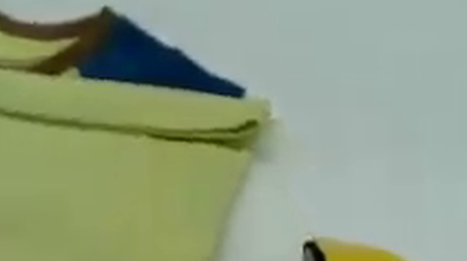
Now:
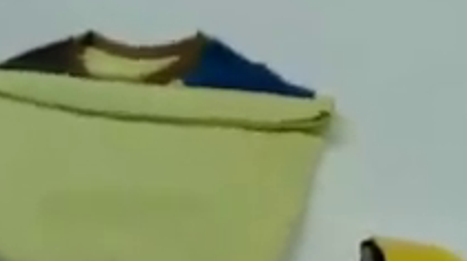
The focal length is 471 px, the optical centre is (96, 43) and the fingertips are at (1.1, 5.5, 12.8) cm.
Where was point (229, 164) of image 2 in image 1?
[126, 183]
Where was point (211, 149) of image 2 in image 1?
[114, 160]
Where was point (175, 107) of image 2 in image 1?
[68, 104]
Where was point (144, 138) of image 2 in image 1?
[39, 142]
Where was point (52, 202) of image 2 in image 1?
out of view
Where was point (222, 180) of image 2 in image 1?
[116, 204]
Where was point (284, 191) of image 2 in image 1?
[197, 218]
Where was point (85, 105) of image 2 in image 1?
out of view
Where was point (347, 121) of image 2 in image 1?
[281, 128]
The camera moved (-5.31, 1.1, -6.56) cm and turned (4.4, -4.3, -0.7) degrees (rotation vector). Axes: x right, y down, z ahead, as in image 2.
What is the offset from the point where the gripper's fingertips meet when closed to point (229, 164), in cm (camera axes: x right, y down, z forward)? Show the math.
Same point in image 1: (126, 183)
Lens distortion: too large to triangulate
Estimated depth ≈ 28.7 cm
Right of the camera ≈ 8.5 cm
Down from the camera ≈ 7.8 cm
From the fingertips = (right, down, depth) - fingertips = (8.5, 7.8, 28.7) - (1.1, 5.5, 12.8) = (7.4, 2.3, 15.9) cm
If I closed now, would that point be between the fingertips? no
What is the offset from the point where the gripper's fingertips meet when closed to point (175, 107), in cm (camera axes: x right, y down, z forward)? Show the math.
Same point in image 1: (68, 104)
Lens distortion: small
Corrected for the turn = (68, 104) rotated by (-4.4, 4.3, 0.7) degrees = (102, 141)
Shift in x = 102 - 175 = -73 px
Pixels from centre = 102 - 96 = 6 px
Depth = (focal length × move right - pixels from centre × move ahead) / shift = (471 × (-5.31) - 6 × (-6.56)) / (-73) = (-2501.01 - (-39.36)) / (-73) = -2461.65 / (-73) = 33.7 cm
Right of the camera = (x - centre x) × depth / focal length = (175 - 96) × 33.7 / 471 = 5.7 cm
Down from the camera = (y - centre y) × depth / focal length = (107 - 43) × 33.7 / 471 = 4.6 cm
From the fingertips = (right, down, depth) - fingertips = (5.7, 4.6, 33.7) - (1.1, 5.5, 12.8) = (4.6, -0.9, 20.9) cm
If I closed now, would that point be between the fingertips? no
